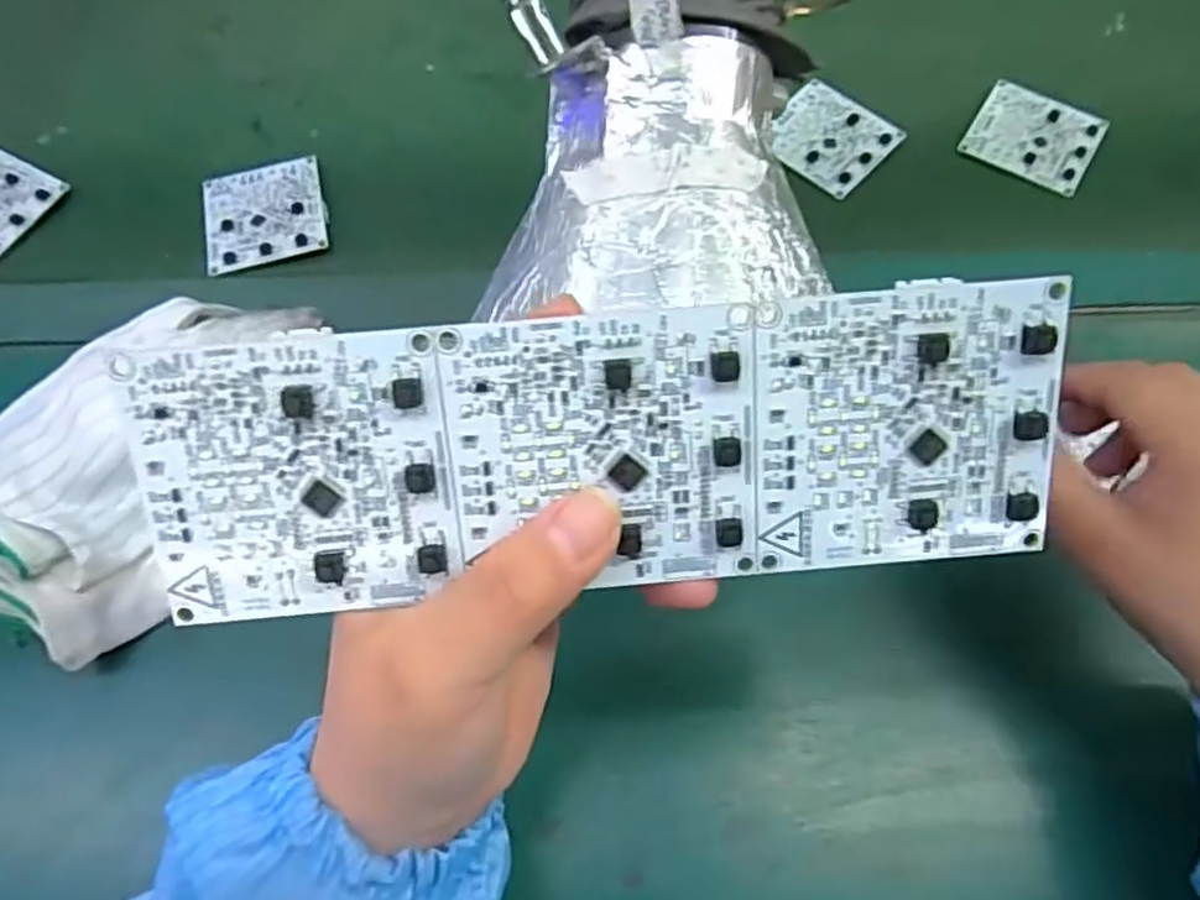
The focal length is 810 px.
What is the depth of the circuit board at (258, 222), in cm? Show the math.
Opposite edges: (204, 234), (326, 205)
True size ≈ 7.2 cm
Size in the image = √((326 − 204)² + (234 − 205)²) = 125 px
Distance from the camera = focal length × true size ÷ size in the image = 810 × 7.2 ÷ 125 = 46.7 cm
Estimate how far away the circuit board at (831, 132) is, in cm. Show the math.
Opposite edges: (785, 103), (880, 164)
True size ≈ 6.9 cm
Size in the image = √((880 − 785)² + (164 − 103)²) = 113 px
Distance from the camera = focal length × true size ÷ size in the image = 810 × 6.9 ÷ 113 = 49.5 cm
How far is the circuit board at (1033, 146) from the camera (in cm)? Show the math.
Opposite edges: (976, 113), (1092, 161)
True size ≈ 7.7 cm
Size in the image = √((1092 − 976)² + (161 − 113)²) = 126 px
Distance from the camera = focal length × true size ÷ size in the image = 810 × 7.7 ÷ 126 = 49.5 cm
